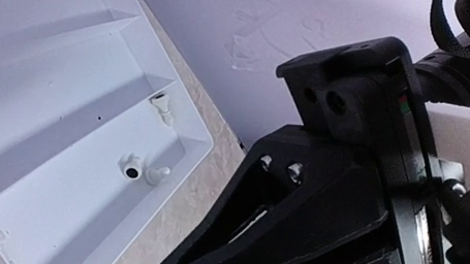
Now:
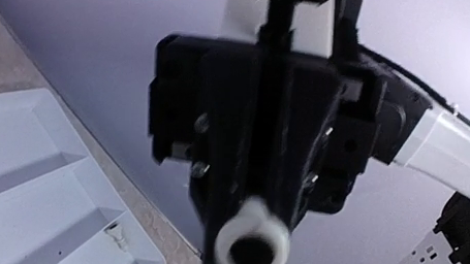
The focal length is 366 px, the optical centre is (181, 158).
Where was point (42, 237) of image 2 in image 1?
[81, 98]
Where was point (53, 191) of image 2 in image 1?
[97, 49]
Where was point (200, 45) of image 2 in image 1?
moved
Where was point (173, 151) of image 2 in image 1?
moved
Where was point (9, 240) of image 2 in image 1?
[43, 98]
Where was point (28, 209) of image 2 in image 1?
[68, 65]
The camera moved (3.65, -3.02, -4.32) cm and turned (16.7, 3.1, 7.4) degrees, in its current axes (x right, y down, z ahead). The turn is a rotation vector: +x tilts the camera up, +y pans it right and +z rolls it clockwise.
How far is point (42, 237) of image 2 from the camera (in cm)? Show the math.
Same point in image 1: (81, 98)
Lens distortion: too large to triangulate
Depth ~ 34.5 cm
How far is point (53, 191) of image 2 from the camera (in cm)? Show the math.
Same point in image 1: (97, 49)
Lens distortion: too large to triangulate
Depth ~ 39.6 cm
